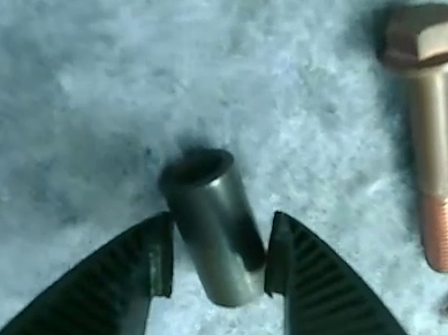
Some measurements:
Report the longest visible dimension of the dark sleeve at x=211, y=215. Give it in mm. Best guess, 39mm.
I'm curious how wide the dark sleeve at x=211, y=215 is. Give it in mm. Approximately 17mm.
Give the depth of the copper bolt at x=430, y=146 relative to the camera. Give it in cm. Its depth is about 12.6cm.
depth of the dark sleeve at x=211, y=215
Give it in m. I'd estimate 0.112m.
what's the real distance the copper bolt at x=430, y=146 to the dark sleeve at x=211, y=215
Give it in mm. They're about 57mm apart.
